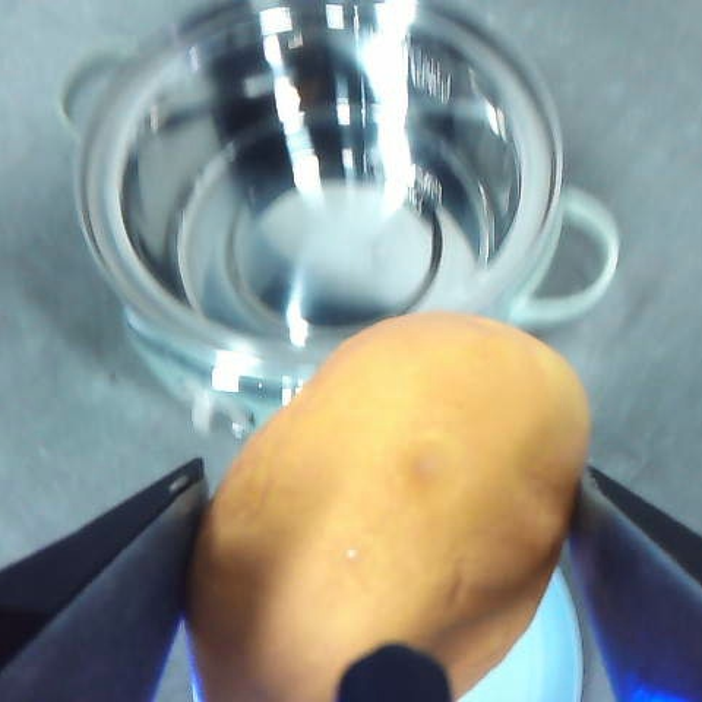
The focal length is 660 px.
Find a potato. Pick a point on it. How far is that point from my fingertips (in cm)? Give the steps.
Where the fingertips would meet: pixel (384, 476), depth ~ 13.4 cm
Potato: pixel (397, 505), depth ~ 10.7 cm
Ahead = object depth - fingertip depth = 10.7 - 13.4 = -2.7 cm
Right of the fingertips ~ 0.2 cm
Down from the fingertips ~ 0.0 cm
Straight-line distance = sqrt(ahead**2 + right**2 + down**2) = sqrt((-2.7)**2 + 0.2**2 + 0.0**2) = 2.7 cm
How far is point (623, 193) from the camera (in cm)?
47.1
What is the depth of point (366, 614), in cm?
10.1
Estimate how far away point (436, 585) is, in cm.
10.4
